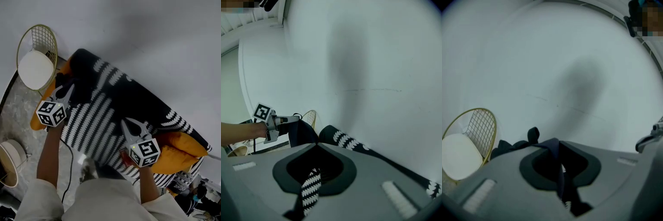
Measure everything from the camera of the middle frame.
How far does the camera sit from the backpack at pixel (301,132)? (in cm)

Looks like 30.0 cm.

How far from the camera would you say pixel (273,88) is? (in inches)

Somewhere near 37.4 in.

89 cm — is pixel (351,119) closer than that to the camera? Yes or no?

yes

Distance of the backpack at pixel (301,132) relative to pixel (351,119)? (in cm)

It comes to 30.1 cm.

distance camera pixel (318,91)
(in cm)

That's 62.2 cm.

